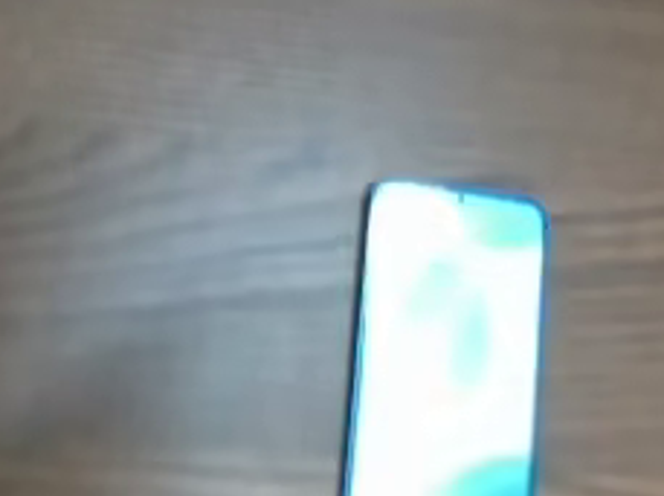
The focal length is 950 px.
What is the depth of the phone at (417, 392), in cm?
38.4
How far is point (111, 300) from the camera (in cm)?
35.8
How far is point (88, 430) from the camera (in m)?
0.348
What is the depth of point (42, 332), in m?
0.352
